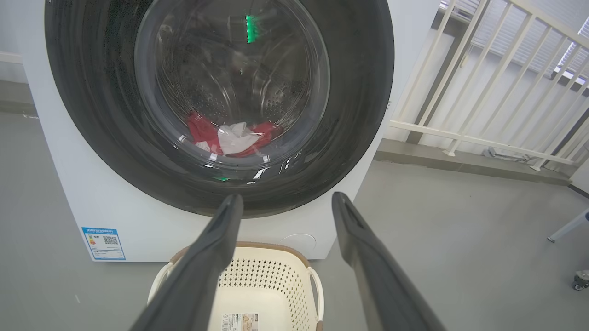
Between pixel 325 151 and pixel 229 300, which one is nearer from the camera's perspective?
pixel 325 151

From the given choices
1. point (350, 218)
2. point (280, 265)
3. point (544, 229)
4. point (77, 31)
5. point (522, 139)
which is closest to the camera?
point (350, 218)

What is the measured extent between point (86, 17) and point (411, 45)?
0.470m

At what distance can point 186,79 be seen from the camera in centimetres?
42.5

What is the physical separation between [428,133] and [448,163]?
25.8 cm

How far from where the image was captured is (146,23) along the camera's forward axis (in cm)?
29.9

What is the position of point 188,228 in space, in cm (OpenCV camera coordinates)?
(-23.9, 11.4, 50.3)

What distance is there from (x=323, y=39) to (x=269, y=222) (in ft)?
1.282

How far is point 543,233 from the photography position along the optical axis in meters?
1.143

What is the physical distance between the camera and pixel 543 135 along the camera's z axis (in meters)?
1.689

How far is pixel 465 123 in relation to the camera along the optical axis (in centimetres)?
154.2

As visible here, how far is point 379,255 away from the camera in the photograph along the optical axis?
0.220ft

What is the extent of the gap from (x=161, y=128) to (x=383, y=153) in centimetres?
136.0

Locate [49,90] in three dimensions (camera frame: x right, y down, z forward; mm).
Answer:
(-358, -129, 304)

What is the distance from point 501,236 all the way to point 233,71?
1.363 m

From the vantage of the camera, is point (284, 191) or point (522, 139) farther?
point (522, 139)

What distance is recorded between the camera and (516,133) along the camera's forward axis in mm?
1642

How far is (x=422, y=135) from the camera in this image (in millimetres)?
1652

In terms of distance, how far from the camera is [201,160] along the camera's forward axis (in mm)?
417

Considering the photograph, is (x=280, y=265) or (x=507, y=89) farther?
(x=507, y=89)

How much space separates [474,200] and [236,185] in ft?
4.791

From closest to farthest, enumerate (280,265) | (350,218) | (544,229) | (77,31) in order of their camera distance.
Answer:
(350,218)
(77,31)
(280,265)
(544,229)

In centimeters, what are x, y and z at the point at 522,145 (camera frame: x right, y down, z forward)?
(184.2, -27.1, 172.0)
